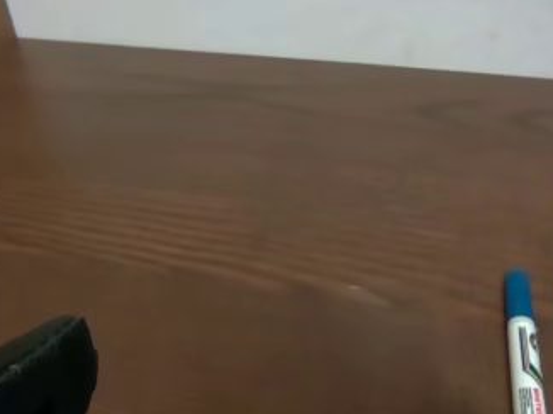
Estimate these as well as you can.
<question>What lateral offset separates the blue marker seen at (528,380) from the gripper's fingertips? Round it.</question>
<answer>3 inches right</answer>
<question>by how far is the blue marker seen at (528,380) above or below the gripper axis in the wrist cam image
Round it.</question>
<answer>6 inches down</answer>
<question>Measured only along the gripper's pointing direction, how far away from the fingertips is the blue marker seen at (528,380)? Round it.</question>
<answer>5 inches</answer>
